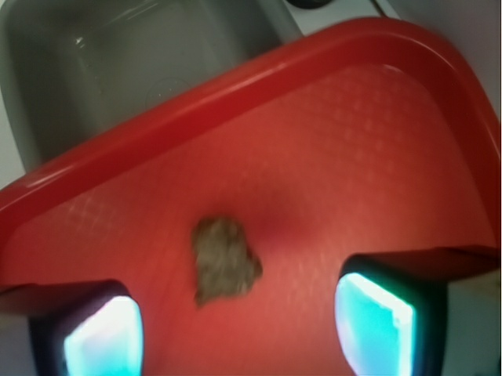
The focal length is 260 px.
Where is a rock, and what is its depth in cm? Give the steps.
Location: (225, 259)
Opposite edges: (223, 215), (230, 297)
Apparent size = √((230 − 223)² + (297 − 215)²) = 82 px
True size ≈ 4.1 cm
Distance = focal length × true size / apparent size = 260 × 4.1 / 82 = 13.0 cm
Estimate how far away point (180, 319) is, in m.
0.129
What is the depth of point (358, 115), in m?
0.129
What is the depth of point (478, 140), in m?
0.116
